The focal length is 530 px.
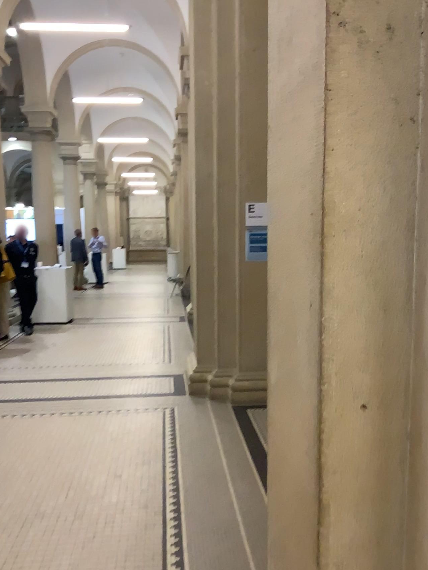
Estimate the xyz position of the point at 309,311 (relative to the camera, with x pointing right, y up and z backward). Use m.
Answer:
(0.19, -0.05, -1.08)

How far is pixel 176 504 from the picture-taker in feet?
9.90

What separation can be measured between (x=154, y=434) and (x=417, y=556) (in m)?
3.25

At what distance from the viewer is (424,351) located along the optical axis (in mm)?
999

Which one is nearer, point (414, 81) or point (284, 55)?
point (414, 81)

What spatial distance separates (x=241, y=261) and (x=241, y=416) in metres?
1.37

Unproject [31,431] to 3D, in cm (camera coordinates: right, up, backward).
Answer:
(-146, -117, -424)

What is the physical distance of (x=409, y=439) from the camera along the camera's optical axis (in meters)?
1.07

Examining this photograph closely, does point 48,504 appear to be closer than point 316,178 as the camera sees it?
No

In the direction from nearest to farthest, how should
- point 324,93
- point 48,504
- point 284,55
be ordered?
point 324,93, point 284,55, point 48,504

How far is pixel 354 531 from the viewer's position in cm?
109

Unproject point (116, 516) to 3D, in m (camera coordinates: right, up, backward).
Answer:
(-0.53, -1.26, -2.88)

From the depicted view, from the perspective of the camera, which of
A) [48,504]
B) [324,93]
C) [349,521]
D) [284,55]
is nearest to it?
[324,93]

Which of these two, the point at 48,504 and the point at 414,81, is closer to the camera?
the point at 414,81

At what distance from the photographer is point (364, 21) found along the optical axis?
995mm

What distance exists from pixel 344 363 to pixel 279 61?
2.60 ft

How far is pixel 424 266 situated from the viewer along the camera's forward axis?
99 cm

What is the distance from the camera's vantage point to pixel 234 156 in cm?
477

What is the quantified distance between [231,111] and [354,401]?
4197mm

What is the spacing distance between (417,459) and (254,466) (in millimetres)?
2632

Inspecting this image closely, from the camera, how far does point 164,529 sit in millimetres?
2754

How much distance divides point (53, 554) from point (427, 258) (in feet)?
7.71

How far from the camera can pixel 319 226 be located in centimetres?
103
